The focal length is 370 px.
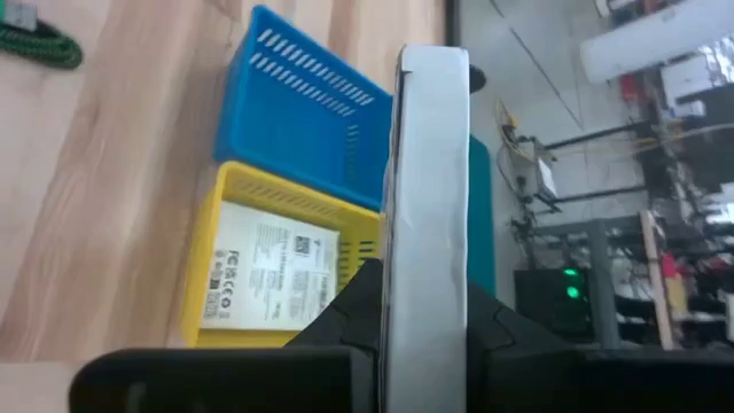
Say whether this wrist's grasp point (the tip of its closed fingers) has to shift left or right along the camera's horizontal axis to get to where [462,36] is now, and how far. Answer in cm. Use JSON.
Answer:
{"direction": "right", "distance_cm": 14.5}

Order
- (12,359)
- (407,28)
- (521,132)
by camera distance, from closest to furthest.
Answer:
(12,359), (407,28), (521,132)

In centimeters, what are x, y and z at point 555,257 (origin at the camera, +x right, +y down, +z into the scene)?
(147.4, 37.9, 290.0)

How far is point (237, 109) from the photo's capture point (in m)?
0.23

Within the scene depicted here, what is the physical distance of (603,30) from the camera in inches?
130.85

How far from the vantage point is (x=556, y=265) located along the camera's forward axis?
113.33 inches

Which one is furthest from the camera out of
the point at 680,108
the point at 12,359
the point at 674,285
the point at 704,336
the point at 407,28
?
the point at 680,108

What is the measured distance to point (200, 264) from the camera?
0.21 m

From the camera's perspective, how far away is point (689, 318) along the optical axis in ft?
7.42

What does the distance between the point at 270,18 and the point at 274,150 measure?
0.10 metres

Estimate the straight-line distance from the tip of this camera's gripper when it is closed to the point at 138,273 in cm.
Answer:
19.3

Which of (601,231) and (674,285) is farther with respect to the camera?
(601,231)

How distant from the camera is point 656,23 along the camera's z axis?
3.00 metres

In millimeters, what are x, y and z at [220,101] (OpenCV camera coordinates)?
(-114, -84, 287)

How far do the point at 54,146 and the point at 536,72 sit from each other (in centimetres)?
370.9

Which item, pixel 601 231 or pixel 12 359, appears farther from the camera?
pixel 601 231

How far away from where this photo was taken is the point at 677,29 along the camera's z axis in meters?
2.89

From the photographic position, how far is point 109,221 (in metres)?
0.22

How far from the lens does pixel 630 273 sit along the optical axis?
2620mm

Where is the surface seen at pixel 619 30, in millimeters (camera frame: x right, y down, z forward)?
(2202, -1563, 3207)

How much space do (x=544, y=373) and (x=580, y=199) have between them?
3.35 metres

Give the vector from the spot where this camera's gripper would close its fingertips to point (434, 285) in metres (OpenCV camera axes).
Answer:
(0.001, -0.005, -0.043)

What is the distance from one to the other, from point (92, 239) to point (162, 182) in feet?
0.17

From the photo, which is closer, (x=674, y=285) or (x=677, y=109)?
(x=674, y=285)

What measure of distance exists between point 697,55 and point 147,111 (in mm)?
3757

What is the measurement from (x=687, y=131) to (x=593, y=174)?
0.63 metres

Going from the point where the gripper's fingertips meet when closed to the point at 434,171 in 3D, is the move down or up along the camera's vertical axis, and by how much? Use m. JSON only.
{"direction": "up", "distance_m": 0.026}
